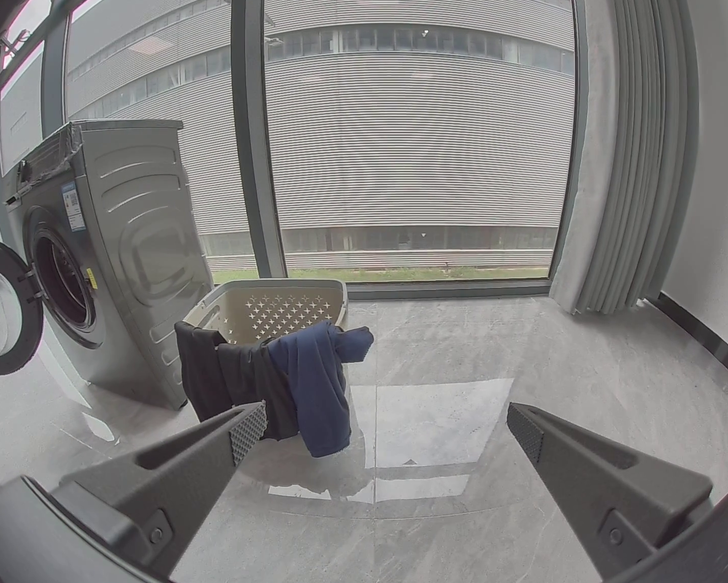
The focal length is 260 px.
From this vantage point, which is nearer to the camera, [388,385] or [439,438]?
[439,438]

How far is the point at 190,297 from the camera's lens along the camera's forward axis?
0.790 metres

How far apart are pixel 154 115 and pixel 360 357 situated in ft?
4.788

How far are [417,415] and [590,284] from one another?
3.114 feet

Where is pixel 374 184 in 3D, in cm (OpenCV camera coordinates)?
(4.4, -46.7, 110.2)

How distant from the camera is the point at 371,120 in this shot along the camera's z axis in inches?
38.06

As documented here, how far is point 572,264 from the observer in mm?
963

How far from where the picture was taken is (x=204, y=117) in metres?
0.944

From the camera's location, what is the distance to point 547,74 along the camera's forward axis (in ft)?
2.570

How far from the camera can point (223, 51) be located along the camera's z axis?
79.6cm

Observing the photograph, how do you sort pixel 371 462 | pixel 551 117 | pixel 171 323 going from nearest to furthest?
pixel 371 462
pixel 171 323
pixel 551 117

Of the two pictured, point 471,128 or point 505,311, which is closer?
point 471,128

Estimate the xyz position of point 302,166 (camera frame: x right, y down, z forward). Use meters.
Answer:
(-0.274, -0.544, 1.074)

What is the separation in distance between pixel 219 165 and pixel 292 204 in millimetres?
397

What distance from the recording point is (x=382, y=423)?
69.7cm

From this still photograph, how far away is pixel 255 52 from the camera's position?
0.774 metres

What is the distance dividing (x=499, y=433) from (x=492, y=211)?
3.107 feet

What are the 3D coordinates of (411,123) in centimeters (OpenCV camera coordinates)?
(19.1, -69.3, 96.4)

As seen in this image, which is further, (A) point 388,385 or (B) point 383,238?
(B) point 383,238

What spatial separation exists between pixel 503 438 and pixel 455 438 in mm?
132

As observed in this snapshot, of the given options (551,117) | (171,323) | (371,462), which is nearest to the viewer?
(371,462)

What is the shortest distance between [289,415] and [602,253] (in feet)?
4.178

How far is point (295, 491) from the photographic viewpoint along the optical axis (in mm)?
534
